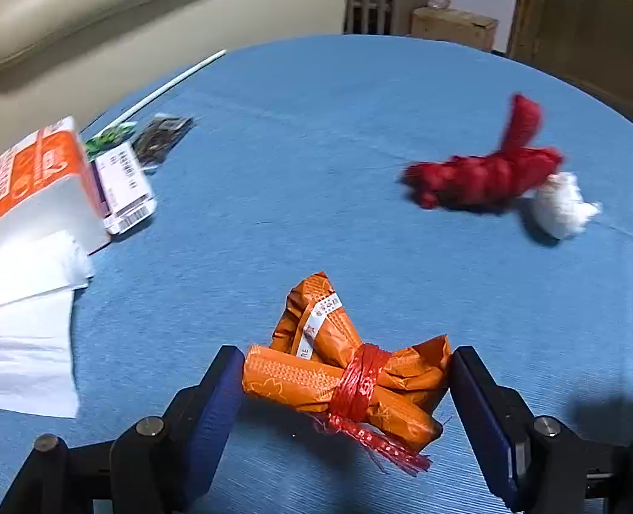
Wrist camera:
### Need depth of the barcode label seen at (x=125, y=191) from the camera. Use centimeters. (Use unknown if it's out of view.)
About 28.1 cm from the camera.

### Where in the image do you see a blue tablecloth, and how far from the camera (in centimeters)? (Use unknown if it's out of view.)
(x=314, y=143), 34.5 cm

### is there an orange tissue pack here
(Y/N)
Y

